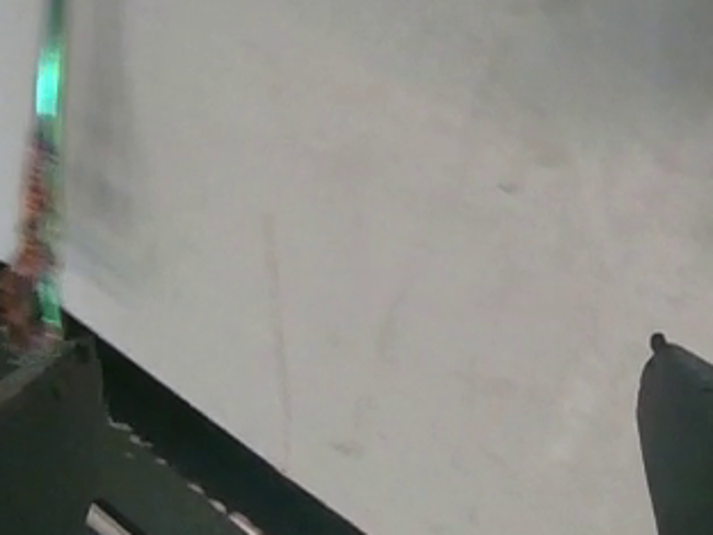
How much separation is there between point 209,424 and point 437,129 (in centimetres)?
12.4

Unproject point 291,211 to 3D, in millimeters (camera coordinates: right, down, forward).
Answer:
(-14, -12, 213)

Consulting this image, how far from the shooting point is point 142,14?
21.1 centimetres

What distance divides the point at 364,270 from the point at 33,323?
124mm

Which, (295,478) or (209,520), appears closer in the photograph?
(295,478)

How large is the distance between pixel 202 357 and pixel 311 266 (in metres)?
0.053

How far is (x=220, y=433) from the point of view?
269 mm

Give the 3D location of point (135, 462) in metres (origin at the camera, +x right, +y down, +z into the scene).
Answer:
(-0.065, 0.057, 0.293)

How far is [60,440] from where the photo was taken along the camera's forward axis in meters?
0.129

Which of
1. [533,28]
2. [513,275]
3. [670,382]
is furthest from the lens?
[513,275]

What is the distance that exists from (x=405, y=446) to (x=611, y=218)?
0.270 feet

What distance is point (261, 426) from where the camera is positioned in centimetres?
25.4

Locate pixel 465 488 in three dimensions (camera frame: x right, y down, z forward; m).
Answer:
(0.025, 0.050, 0.222)

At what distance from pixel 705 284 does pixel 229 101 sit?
0.103 m

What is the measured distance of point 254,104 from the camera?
20.5 cm

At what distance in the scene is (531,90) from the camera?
0.168m

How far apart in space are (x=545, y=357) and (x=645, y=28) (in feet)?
0.225

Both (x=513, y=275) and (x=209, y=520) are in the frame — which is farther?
(x=209, y=520)

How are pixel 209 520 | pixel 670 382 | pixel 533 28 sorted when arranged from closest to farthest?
pixel 670 382 < pixel 533 28 < pixel 209 520

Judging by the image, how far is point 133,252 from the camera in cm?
25.1

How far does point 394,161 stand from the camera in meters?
0.191

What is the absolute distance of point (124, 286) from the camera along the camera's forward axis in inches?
10.20
